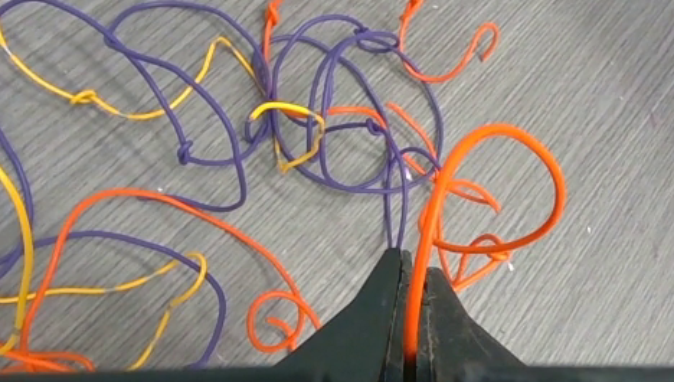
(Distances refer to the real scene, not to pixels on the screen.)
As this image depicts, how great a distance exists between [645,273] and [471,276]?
101mm

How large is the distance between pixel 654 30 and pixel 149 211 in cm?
28.0

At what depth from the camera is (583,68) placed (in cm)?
30.5

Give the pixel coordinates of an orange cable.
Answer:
(494,137)

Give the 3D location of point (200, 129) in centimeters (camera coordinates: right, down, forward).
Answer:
(-4.9, -2.3, 24.0)

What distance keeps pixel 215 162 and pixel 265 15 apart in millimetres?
69

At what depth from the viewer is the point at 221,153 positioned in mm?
240

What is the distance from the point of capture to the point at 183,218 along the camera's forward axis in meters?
0.230

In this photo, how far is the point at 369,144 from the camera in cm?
26.0

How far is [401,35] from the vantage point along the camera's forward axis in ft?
0.888

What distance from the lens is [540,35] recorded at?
0.301 m

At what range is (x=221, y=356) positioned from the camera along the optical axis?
0.735 feet

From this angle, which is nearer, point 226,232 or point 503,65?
point 226,232

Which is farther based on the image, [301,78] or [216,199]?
[301,78]

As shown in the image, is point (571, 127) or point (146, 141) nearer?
point (146, 141)

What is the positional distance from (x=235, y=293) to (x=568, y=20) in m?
0.214

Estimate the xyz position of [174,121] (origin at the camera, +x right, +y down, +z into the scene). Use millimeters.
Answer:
(-57, -25, 234)

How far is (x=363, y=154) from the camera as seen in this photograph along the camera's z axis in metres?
0.258
